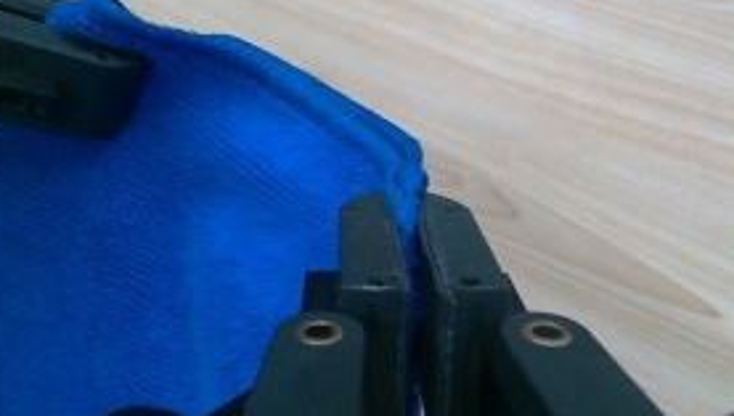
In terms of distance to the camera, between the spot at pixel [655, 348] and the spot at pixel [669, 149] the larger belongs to the spot at pixel [669, 149].
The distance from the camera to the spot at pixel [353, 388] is 6.1 centimeters.
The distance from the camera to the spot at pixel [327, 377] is 6.2 centimeters.
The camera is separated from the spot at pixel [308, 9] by 30.2 centimeters.
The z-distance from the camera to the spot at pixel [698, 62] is 25.7 centimeters.
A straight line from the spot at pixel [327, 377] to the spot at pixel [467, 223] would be 4.1 centimeters long.
